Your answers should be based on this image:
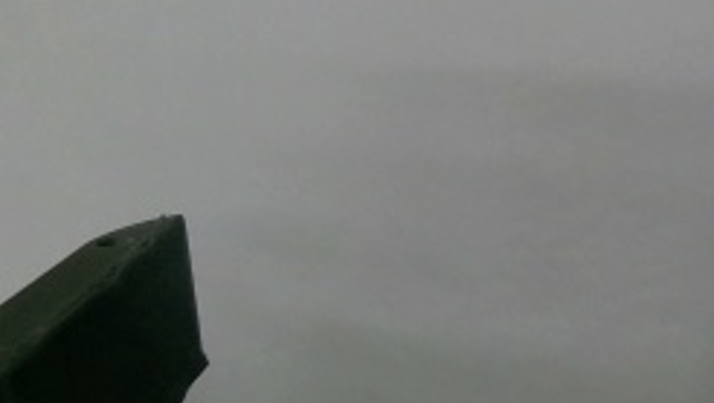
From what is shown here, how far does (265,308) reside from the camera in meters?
0.13

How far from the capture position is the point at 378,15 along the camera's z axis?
165mm

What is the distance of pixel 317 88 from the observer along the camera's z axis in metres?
0.16

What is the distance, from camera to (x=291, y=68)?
16.3 cm

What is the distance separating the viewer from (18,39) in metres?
0.20

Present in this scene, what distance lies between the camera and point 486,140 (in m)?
0.14

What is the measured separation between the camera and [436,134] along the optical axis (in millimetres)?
142

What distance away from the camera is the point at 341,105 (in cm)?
15.3

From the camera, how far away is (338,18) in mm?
168
